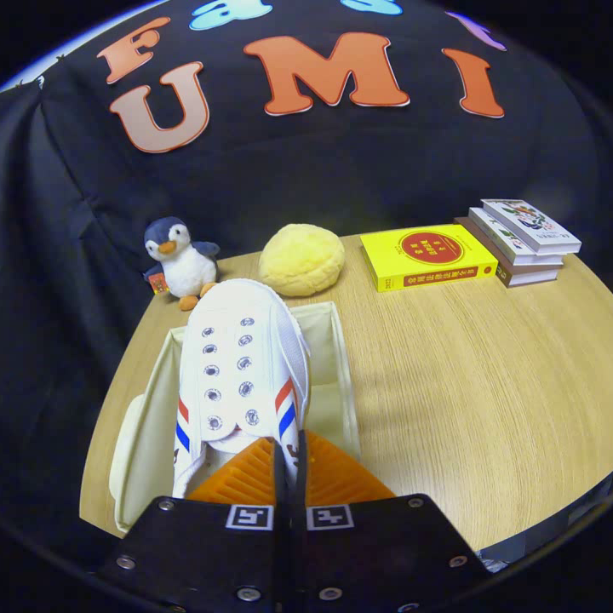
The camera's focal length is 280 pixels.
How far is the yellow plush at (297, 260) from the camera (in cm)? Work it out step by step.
True span ≈ 15.6 cm
Endpoints: (260, 260), (344, 260)
Span in pixels = 344 - 260 = 84 px
Distance = focal length * true span / span in pixels = 280 * 15.6 / 84 = 52.0 cm
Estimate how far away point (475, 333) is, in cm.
38.5
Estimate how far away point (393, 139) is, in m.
0.530
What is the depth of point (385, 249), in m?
0.547
